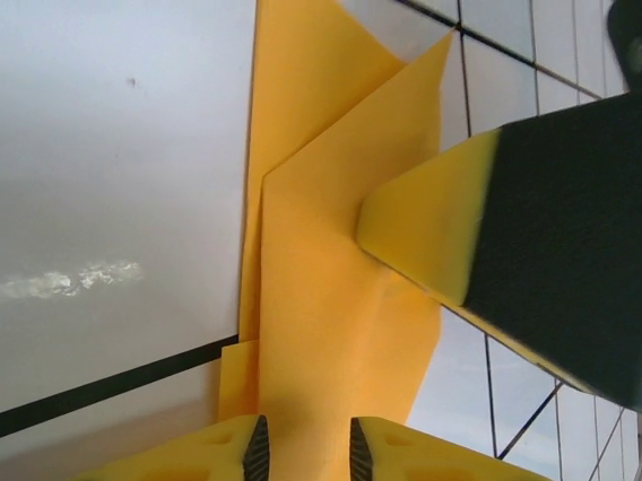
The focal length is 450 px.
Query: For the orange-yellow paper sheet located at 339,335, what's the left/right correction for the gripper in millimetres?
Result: 9 mm right
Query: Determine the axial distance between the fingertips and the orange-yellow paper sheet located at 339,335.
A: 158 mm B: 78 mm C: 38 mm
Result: C: 38 mm
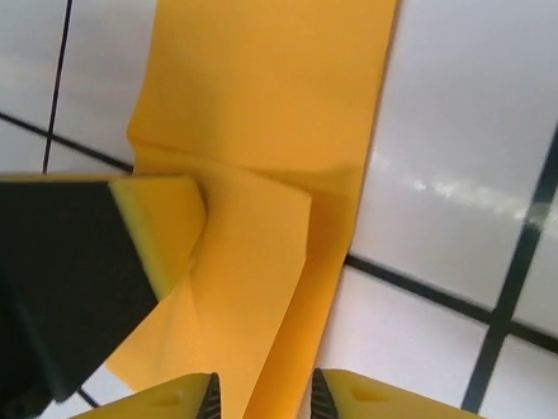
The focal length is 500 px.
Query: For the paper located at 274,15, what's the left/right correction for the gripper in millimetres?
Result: 3 mm right
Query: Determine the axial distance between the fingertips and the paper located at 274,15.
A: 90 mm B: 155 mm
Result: A: 90 mm
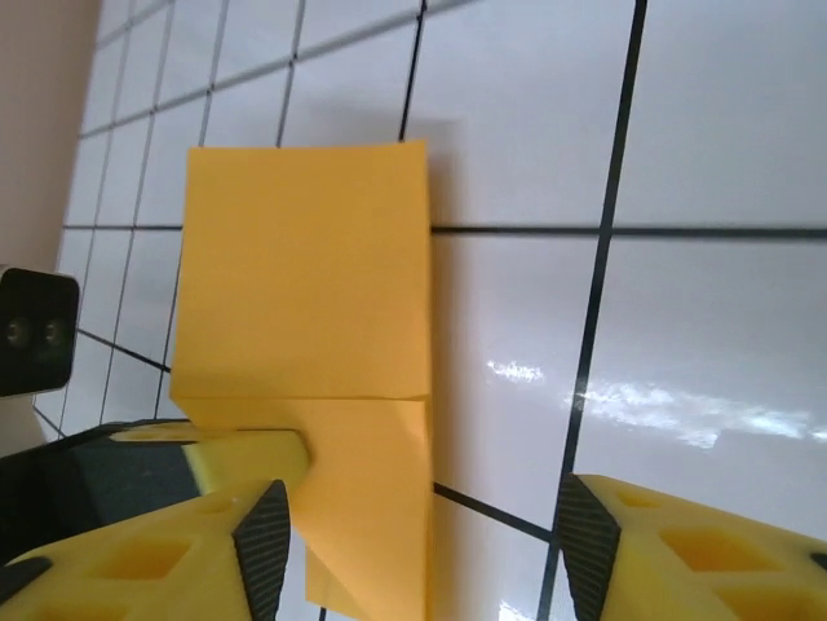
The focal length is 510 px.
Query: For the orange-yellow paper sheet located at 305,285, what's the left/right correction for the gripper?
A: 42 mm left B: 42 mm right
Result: A: 42 mm left
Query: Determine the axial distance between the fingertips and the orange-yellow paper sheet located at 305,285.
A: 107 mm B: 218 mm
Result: A: 107 mm
